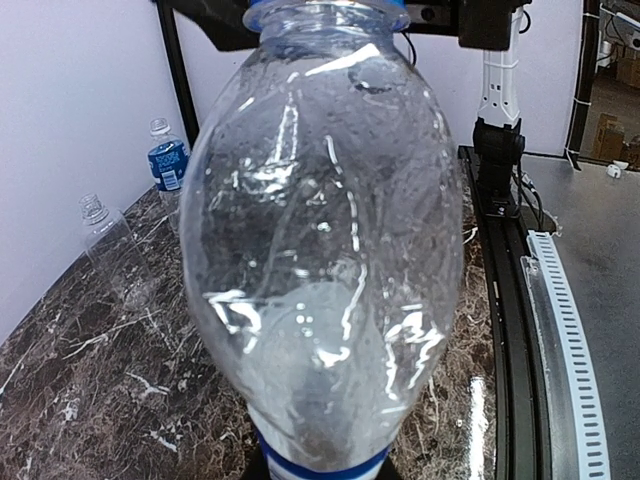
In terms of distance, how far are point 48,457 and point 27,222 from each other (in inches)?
16.21

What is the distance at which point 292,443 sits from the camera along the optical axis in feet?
0.161

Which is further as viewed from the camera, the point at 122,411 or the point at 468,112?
the point at 468,112

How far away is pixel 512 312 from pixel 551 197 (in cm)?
32.8

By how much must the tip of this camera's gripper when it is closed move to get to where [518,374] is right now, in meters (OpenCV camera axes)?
(0.216, 0.087, 0.206)

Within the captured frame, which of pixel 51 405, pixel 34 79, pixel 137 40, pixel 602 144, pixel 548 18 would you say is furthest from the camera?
pixel 602 144

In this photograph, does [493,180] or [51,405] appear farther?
[493,180]

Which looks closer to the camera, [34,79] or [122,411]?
[122,411]

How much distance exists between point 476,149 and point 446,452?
46.2cm

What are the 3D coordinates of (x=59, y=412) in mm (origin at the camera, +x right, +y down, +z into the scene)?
(-309, 211, 306)

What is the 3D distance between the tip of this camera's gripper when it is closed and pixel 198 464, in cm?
26.0

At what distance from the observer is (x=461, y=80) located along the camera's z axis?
2.217ft

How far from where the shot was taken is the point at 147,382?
13.56 inches

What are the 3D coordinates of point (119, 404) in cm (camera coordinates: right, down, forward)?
(-22.0, 18.7, 32.0)

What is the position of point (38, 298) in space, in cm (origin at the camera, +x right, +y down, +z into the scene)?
(-51.3, 10.9, 49.8)

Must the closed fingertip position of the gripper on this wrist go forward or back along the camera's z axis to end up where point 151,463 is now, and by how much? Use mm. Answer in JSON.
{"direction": "forward", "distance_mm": 173}

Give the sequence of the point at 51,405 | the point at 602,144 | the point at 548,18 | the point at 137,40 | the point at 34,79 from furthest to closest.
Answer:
the point at 602,144, the point at 137,40, the point at 548,18, the point at 34,79, the point at 51,405

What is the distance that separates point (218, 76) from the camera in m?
0.824

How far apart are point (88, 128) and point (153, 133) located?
0.852 ft

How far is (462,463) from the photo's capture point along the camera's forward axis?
24.1 cm

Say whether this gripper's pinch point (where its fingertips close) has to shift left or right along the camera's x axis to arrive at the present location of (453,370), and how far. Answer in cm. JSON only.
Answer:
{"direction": "right", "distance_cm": 14.5}

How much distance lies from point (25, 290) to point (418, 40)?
94.5 centimetres

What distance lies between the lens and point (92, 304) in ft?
1.499

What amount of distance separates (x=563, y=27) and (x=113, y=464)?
3.457 ft

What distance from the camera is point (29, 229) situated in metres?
0.478

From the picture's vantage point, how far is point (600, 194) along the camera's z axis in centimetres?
53.7

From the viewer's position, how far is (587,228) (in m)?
0.461
